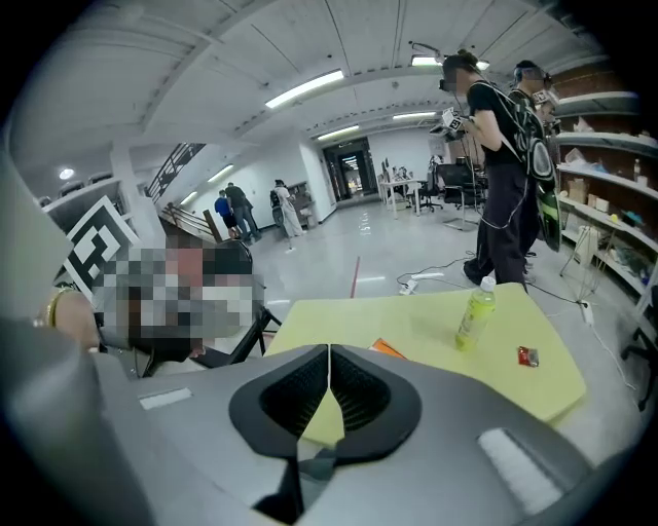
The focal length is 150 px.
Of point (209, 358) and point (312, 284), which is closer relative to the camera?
point (209, 358)

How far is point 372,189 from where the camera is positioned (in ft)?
16.618

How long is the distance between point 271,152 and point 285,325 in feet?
15.712

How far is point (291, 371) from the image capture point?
70 mm

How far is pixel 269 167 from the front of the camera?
382.3 cm

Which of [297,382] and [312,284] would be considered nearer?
[297,382]

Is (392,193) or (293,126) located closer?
(392,193)

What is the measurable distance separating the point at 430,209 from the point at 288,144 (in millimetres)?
3967

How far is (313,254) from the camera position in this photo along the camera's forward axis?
2424 mm

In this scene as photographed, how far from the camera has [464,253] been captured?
53.81 inches

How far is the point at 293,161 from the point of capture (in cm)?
365.7

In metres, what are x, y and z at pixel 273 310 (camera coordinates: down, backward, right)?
(0.410, -1.432, -0.536)

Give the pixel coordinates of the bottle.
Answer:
(473, 314)

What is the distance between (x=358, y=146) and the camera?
14.561 feet

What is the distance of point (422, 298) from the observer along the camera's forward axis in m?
0.526

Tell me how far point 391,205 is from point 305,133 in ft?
11.169

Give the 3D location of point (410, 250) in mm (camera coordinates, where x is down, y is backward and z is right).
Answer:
(-220, -1735, 977)

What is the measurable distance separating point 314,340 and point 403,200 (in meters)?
4.178
